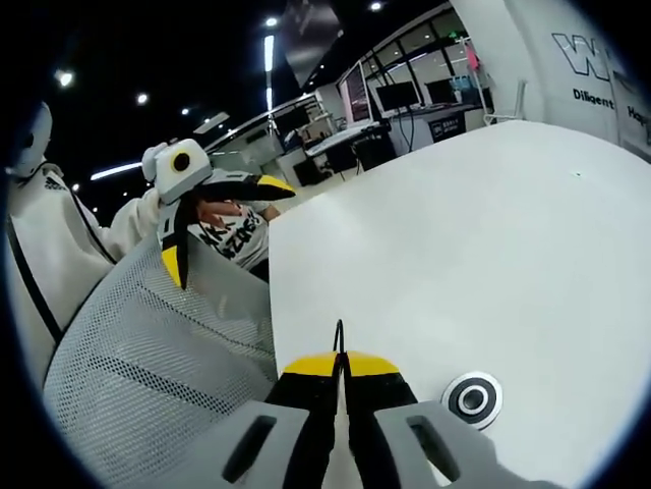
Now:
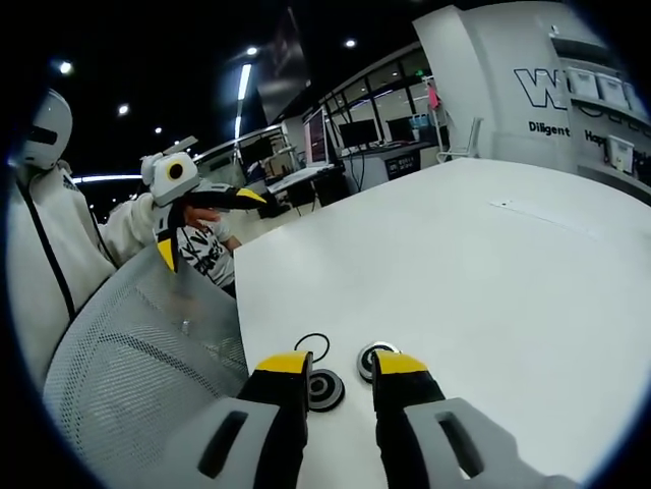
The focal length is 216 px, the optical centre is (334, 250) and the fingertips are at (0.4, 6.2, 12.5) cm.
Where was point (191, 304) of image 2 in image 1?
[210, 297]
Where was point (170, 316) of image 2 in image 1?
[184, 312]
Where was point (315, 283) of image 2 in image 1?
[356, 257]
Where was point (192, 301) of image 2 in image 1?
[211, 293]
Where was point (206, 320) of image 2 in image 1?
[232, 311]
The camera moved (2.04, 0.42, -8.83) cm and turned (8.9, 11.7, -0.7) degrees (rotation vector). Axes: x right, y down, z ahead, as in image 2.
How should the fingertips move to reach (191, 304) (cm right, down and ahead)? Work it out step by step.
Match in image 1: (210, 297)
Lens distortion: too large to triangulate
Depth ≈ 26.2 cm
Right of the camera ≈ -21.2 cm
Down from the camera ≈ 7.9 cm
From the fingertips = (right, down, depth) - fingertips = (-21.2, 7.9, 26.2) - (0.4, 6.2, 12.5) = (-21.6, 1.7, 13.7) cm
Between the fingers? no
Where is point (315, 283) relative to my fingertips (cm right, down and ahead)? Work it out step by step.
Match in image 1: (356, 257)
Lens distortion: small
Corrected for the turn = (356, 257) rotated by (-8.9, -11.7, 0.7) degrees = (311, 291)
Shift in y = 291 - 283 = 8 px, too small to triangulate
Depth ≈ 34.3 cm
Right of the camera = (x - centre x) × depth / focal length = (315 - 334) × 34.3 / 216 = -3.0 cm
Down from the camera = (y - centre y) × depth / focal length = (283 - 250) × 34.3 / 216 = 5.2 cm
From the fingertips = (right, down, depth) - fingertips = (-3.0, 5.2, 34.3) - (0.4, 6.2, 12.5) = (-3.4, -1.0, 21.8) cm
Between the fingers? no
